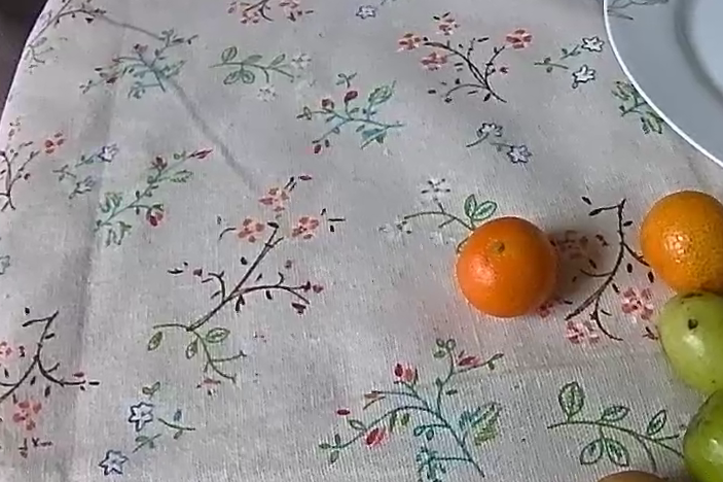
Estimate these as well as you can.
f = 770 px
**Width across the tangerine at pixel (507, 260), please. In mm, please. Reply in plain English.**
Close to 29 millimetres.

